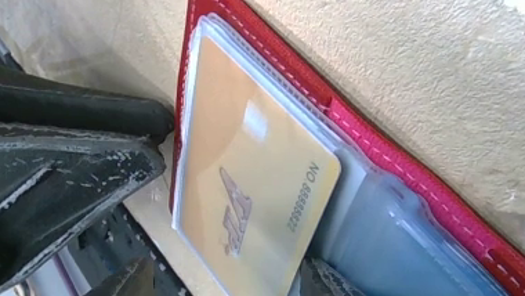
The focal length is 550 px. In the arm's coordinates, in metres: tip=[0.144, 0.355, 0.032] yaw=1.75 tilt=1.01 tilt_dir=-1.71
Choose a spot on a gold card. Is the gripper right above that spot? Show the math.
Gold card: pixel (256, 179)
Spot straight below the gripper: (264, 252)
Offset right in the image ≈ -0.004 m
Offset up in the image ≈ 0.023 m
Image right, in the arm's axes = (cos(yaw), sin(yaw)) = (cos(1.75), sin(1.75)) = (-0.178, 0.984)
Image up, in the arm's axes = (-sin(yaw), cos(yaw)) = (-0.984, -0.178)
Move = offset right × image right + offset up × image up = -0.004 × (-0.178, 0.984) + 0.023 × (-0.984, -0.178) = (-0.022, -0.008) m
New position = tip + move = (0.144, 0.355) + (-0.022, -0.008) = (0.122, 0.347) m
Distance to move = √((-0.022)² + (-0.008)²) = 0.023 m
Lined up (within 0.02 m)? 0.023 ≥ 0.02, so no
